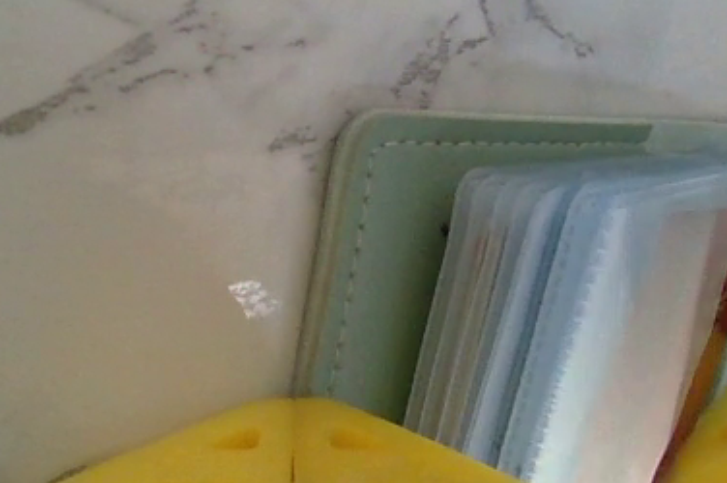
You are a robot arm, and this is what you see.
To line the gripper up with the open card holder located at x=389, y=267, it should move 11 mm right and 22 mm up.
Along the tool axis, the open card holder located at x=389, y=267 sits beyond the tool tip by 7 mm.
